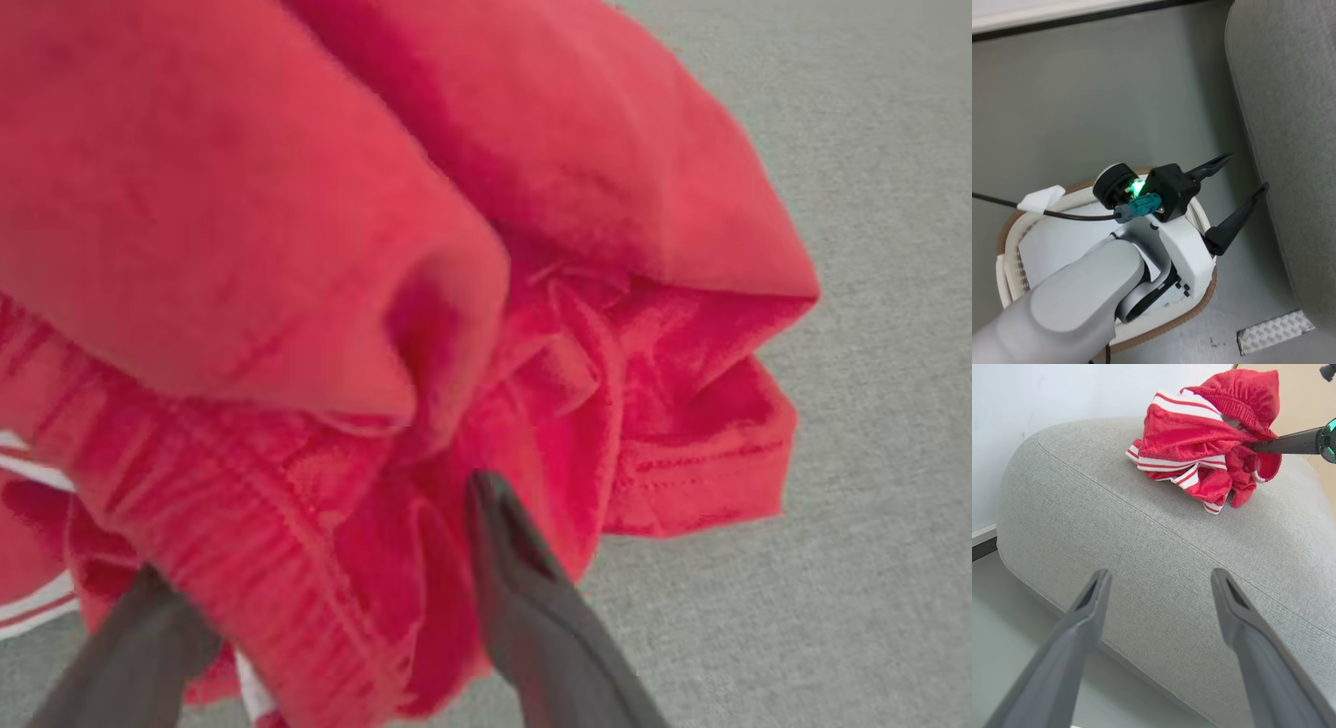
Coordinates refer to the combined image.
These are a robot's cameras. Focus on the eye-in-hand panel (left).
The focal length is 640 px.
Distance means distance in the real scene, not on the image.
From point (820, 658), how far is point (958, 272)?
134 millimetres

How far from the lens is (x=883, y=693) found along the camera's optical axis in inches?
6.15

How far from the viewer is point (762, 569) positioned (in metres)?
0.164

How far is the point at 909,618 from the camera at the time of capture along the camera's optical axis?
6.54 inches

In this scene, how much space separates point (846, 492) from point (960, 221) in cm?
11.3

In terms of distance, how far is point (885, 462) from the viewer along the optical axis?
0.607 ft

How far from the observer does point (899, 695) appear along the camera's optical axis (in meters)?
0.157

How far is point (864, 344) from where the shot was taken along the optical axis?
20.1cm

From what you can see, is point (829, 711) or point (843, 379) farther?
point (843, 379)

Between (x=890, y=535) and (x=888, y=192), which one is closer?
(x=890, y=535)

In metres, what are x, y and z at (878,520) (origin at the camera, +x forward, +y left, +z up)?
(0.177, -0.099, -0.040)

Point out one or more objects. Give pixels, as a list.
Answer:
- clothing (262, 253)

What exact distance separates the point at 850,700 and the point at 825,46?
23.3cm

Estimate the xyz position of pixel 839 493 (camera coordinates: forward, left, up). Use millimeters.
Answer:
(178, -89, -34)

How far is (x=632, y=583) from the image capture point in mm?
157

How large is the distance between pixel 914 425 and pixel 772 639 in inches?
3.01

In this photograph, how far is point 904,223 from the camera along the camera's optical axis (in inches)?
9.01
